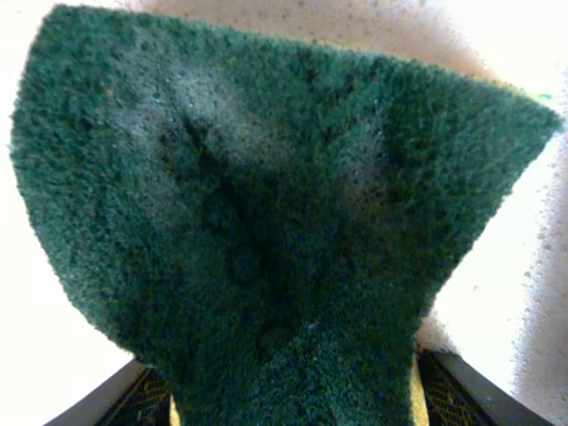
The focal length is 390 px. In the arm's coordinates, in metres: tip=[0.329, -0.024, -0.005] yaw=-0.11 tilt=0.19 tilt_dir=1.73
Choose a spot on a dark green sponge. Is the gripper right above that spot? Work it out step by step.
Dark green sponge: at (272, 237)
Where the gripper would land: (294, 350)
Gap right in the image ≈ -0.006 m
Gap up in the image ≈ 0.032 m
Image right, in the arm's axes = (cos(yaw), sin(yaw)) = (cos(-0.11), sin(-0.11)) = (0.994, -0.110)
Image up, in the arm's axes = (-sin(yaw), cos(yaw)) = (0.110, 0.994)
Move = gap right * image right + gap up * image up = -0.006 * (0.994, -0.110) + 0.032 * (0.110, 0.994) = (-0.002, 0.032) m
Target = tip + move = (0.329, -0.024) + (-0.002, 0.032) = (0.327, 0.008) m
Length of the move = sqrt((-0.002)^2 + 0.032^2) = 0.032 m
Lined up (within 0.02 m)? 0.032 >= 0.02, so no
